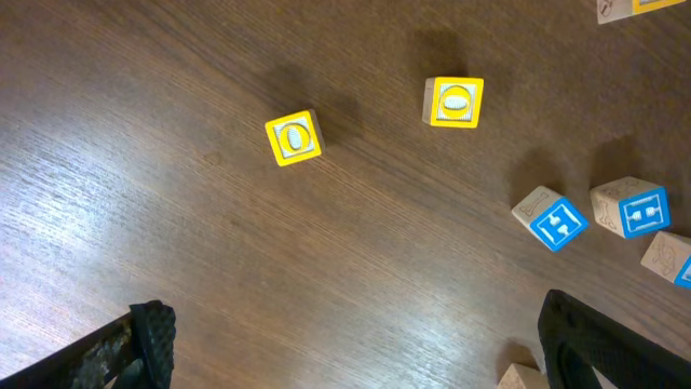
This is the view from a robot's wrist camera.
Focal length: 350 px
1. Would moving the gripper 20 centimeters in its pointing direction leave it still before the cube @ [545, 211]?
No
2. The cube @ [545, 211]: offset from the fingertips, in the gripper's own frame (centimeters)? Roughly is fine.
Measured from the fingertips in the gripper's own frame, the cube @ [545, 211] lies 14 centimeters to the right, 4 centimeters down and 14 centimeters forward.
